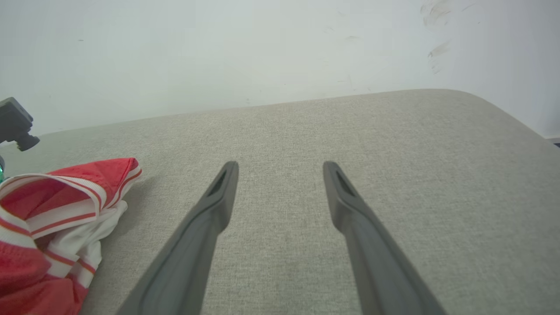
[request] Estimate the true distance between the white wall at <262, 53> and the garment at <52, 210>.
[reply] A straight line from the white wall at <262, 53> to the garment at <52, 210> would be 47.4 cm long.
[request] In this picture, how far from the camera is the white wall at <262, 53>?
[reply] Looking through the camera, the white wall at <262, 53> is about 50.7 cm away.
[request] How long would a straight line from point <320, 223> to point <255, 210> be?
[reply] distance from point <320, 223> to point <255, 210> is roughly 6.4 cm
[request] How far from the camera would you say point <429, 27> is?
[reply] By my estimate, point <429, 27> is 46.6 cm from the camera.
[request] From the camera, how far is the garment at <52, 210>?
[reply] From where the picture was taken, the garment at <52, 210> is about 16.3 cm away.
